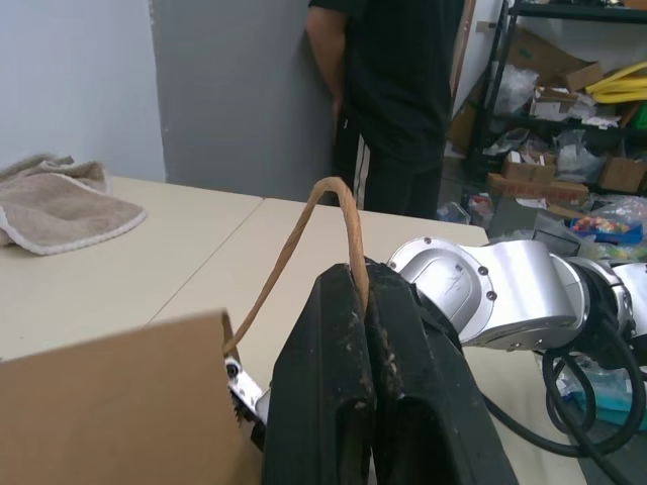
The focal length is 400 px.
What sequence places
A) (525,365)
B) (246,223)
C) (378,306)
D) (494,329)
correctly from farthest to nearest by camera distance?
(246,223) → (525,365) → (494,329) → (378,306)

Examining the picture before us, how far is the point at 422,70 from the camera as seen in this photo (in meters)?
0.88

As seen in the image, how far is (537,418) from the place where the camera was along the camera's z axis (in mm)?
321

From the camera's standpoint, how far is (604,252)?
1774mm

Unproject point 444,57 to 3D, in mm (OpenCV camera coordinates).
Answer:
(265, -427, 899)

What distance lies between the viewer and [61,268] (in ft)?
1.51

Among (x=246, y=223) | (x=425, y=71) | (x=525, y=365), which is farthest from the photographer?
(x=425, y=71)

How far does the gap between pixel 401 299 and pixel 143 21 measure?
0.97m

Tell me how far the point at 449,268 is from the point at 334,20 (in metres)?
0.82

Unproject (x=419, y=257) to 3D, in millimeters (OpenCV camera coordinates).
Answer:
(48, 6, 208)

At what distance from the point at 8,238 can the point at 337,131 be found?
2.415 ft

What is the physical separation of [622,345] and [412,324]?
22.3 cm

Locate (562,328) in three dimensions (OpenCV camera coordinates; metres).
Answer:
(0.132, 0.047, 0.222)

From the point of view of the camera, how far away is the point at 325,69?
934 millimetres

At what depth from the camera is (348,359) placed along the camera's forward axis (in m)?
0.06

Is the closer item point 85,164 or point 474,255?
point 474,255

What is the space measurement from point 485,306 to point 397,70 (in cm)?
80.1

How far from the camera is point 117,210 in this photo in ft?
1.91

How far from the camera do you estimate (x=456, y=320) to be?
19.6cm

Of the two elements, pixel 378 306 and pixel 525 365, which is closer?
pixel 378 306

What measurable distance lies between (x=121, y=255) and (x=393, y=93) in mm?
679

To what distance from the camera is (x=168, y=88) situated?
2.985ft

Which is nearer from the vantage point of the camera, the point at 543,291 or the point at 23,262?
the point at 543,291
